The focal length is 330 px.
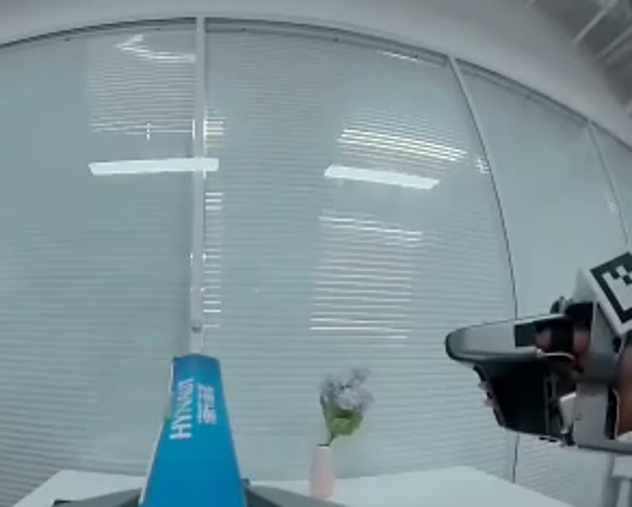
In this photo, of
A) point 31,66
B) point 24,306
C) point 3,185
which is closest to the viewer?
point 24,306

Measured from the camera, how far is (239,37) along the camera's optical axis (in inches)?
48.65

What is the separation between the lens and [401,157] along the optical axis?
47.36 inches

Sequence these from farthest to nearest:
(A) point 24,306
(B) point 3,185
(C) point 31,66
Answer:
1. (C) point 31,66
2. (B) point 3,185
3. (A) point 24,306

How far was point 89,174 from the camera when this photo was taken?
857 mm

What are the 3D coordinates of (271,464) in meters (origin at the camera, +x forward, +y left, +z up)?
(0.731, 0.084, -0.541)

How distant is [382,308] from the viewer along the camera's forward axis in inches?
38.40

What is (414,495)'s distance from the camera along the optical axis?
66.3cm

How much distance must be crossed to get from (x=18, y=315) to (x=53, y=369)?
20.0cm

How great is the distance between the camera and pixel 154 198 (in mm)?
890

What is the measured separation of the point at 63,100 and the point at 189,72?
0.466 m

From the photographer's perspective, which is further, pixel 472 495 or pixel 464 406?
pixel 464 406

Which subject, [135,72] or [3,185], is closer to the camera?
[3,185]

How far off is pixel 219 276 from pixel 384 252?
0.500m

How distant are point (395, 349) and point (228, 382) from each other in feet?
1.591

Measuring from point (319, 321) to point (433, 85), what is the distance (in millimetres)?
1150

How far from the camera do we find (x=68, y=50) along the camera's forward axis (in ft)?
3.330

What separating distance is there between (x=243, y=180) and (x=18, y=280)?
0.745 meters

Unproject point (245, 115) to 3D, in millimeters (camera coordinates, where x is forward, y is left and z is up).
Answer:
(1086, 212, 468)

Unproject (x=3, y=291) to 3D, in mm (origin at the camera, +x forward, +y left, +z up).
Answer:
(648, 877, -63)

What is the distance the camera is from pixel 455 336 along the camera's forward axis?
1.006 ft

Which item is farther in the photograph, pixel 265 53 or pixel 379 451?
pixel 265 53

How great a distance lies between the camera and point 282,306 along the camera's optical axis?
887 mm
